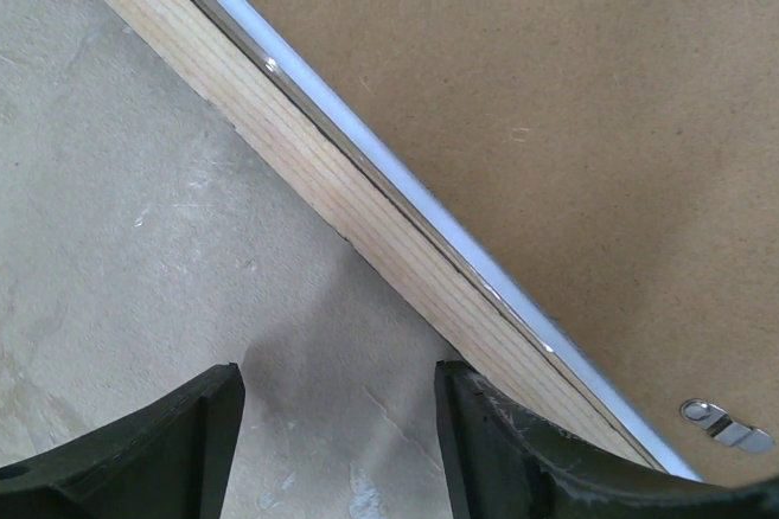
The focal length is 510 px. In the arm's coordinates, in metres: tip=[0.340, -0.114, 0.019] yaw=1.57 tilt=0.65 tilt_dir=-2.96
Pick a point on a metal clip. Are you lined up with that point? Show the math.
Metal clip: pixel (728, 428)
Going straight down, the gripper lands at: (343, 369)
Error right in the picture ~ 0.106 m
Error up in the picture ~ -0.009 m
Picture right, in the arm's axes = (cos(yaw), sin(yaw)) = (cos(1.57), sin(1.57)) = (0.001, 1.000)
Picture up, in the arm's axes = (-sin(yaw), cos(yaw)) = (-1.000, 0.001)
Move = error right * picture right + error up * picture up = 0.106 * (0.001, 1.000) + (-0.009) * (-1.000, 0.001) = (0.009, 0.106) m
Goal = tip + move = (0.340, -0.114) + (0.009, 0.106) = (0.349, -0.008) m
Length of the move = sqrt(0.009**2 + 0.106**2) = 0.106 m
Lined up (within 0.02 m)? 0.106 >= 0.02, so no
